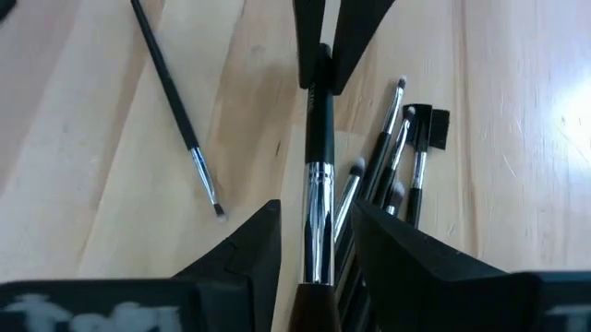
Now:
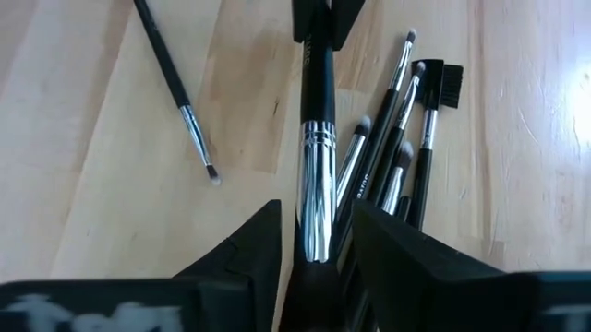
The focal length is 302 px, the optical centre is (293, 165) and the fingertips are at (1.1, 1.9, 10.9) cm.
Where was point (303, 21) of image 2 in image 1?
[308, 69]
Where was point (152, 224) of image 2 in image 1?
[163, 258]
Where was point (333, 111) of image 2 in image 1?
[333, 151]
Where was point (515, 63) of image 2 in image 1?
[498, 106]
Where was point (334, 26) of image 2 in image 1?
[336, 73]
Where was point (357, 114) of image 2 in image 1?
[353, 156]
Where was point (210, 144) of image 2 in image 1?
[217, 184]
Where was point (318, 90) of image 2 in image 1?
[319, 132]
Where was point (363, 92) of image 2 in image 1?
[358, 134]
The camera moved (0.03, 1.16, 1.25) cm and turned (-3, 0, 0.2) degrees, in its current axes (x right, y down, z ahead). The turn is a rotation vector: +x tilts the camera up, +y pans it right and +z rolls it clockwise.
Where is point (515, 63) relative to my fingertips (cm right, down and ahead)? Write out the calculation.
Match in image 1: (498, 106)
Lens distortion: small
Without the rotation = (498, 106) rotated by (3, 0, -0.2) degrees = (500, 89)
Shift in y = 89 - 63 = 26 px
Pixels from centre = 89 - 165 = -76 px
Depth = (focal length * move down - pixels from centre * move ahead) / shift = (302 * 1.16 - (-76) * 1.25) / 26 = (350.32 - (-95)) / 26 = 445.32 / 26 = 17.1 cm
Right of the camera ~ 12.8 cm
Down from the camera ~ -5.9 cm
Offset = (right, down, depth) - fingertips = (12.8, -5.9, 17.1) - (1.1, 1.9, 10.9) = (11.7, -7.8, 6.2) cm
Between the fingers? no
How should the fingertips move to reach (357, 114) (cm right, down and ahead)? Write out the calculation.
Match in image 1: (353, 156)
Lens distortion: small
Without the rotation = (353, 156) rotated by (3, 0, -0.2) degrees = (353, 140)
Shift in y = 140 - 114 = 26 px
Pixels from centre = 140 - 165 = -25 px
Depth = (focal length * move down - pixels from centre * move ahead) / shift = (302 * 1.16 - (-25) * 1.25) / 26 = (350.32 - (-31.25)) / 26 = 381.57 / 26 = 14.7 cm
Right of the camera = (x - centre x) * depth / focal length = (357 - 293) * 14.7 / 302 = 3.1 cm
Down from the camera = (y - centre y) * depth / focal length = (114 - 165) * 14.7 / 302 = -2.5 cm
Offset = (right, down, depth) - fingertips = (3.1, -2.5, 14.7) - (1.1, 1.9, 10.9) = (2.0, -4.4, 3.8) cm
Between the fingers? no
